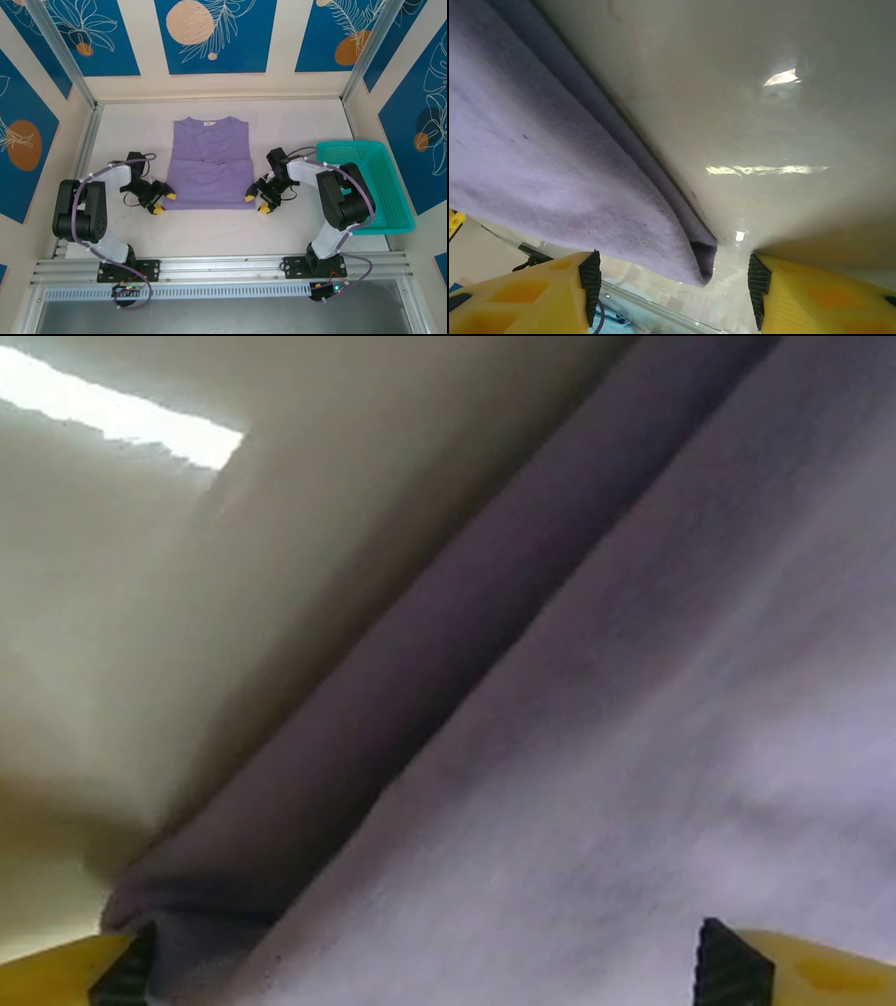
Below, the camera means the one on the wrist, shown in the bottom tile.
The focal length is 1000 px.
The picture puts the shirt seen at 742,662 at a depth of 106 millimetres.
In image space, the end effector points at the shirt seen at 742,662 after moving up.
To grasp the shirt seen at 742,662, the jaws have to slide right.
